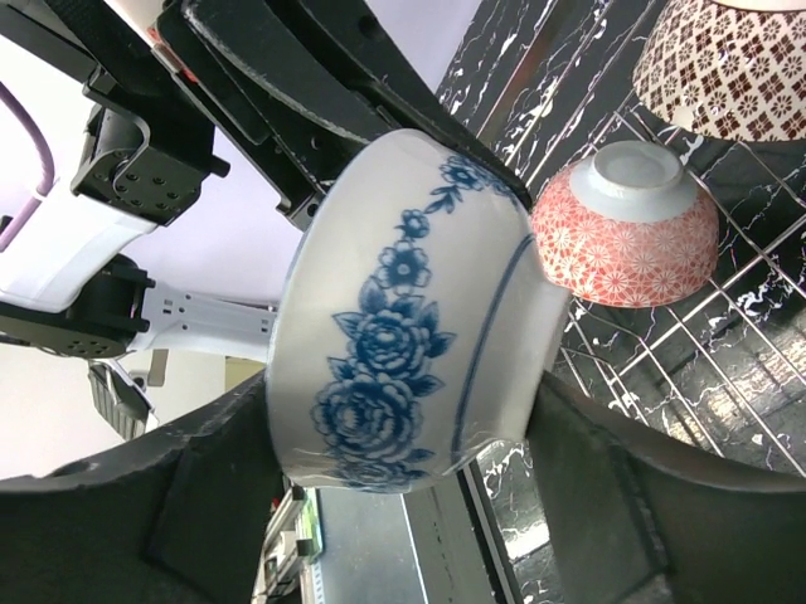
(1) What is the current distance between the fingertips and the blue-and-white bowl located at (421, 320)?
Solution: 0.043 meters
